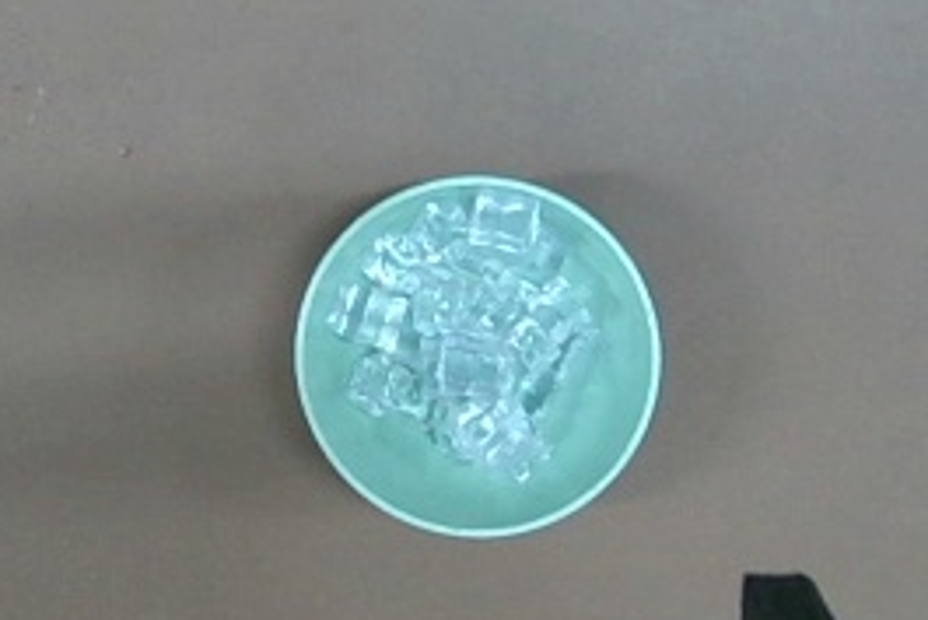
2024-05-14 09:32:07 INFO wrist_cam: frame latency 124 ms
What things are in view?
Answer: Bowl, clear ice-like cubes, black object at edge
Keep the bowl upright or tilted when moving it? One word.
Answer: Upright
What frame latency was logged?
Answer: 124 ms
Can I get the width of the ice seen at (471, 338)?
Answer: Probably around 9.4 cm.
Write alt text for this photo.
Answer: A round green bowl holding clear, ice-like cubes sits on a plain grey-brown surface.
